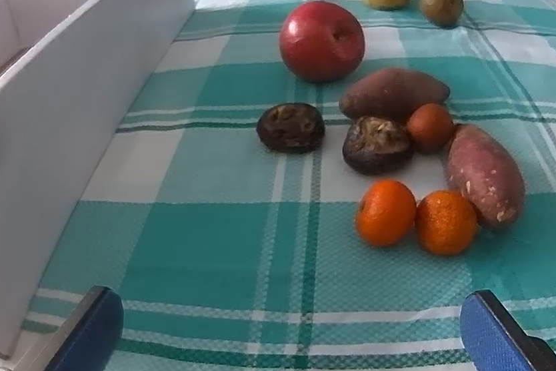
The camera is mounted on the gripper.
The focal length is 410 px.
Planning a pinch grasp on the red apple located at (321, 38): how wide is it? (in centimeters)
6.8
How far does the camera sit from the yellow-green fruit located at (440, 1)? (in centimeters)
38.3
